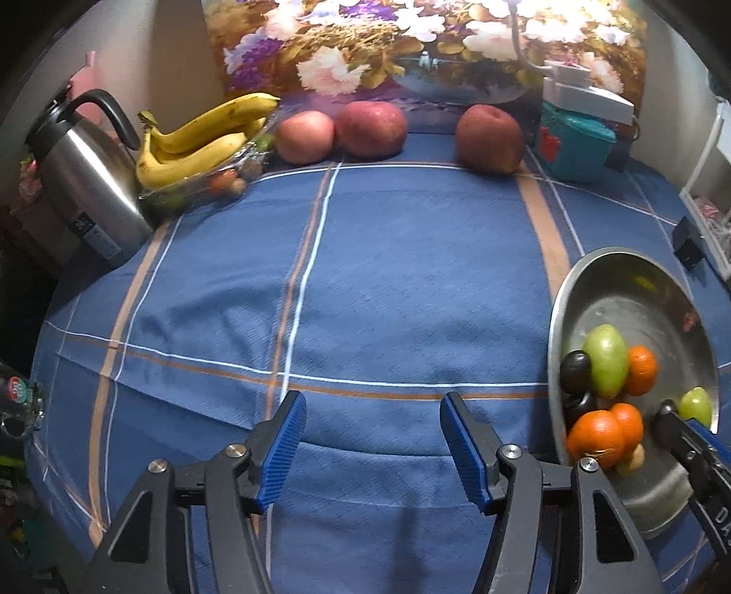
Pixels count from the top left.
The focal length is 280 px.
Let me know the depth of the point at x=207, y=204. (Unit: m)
approx. 0.281 metres
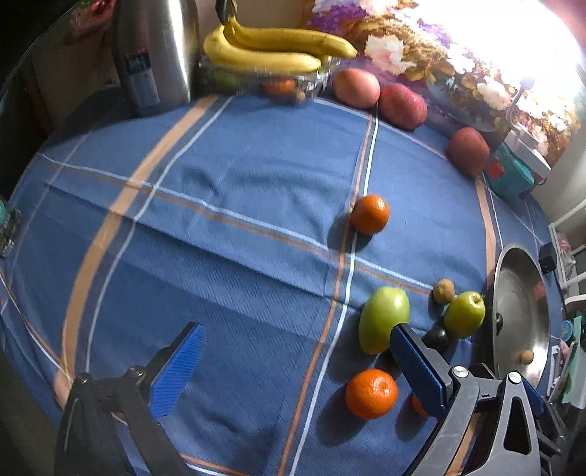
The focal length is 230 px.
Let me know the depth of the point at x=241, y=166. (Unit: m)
approx. 0.206 metres
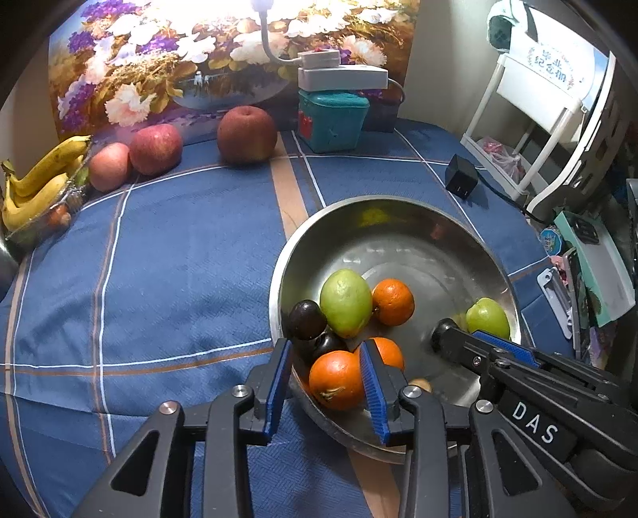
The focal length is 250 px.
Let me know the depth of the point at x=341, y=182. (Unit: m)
approx. 0.272 metres
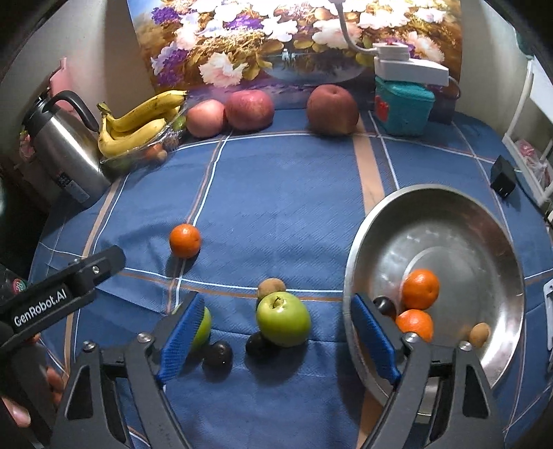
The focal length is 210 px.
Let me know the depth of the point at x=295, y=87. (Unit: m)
approx. 0.296 metres
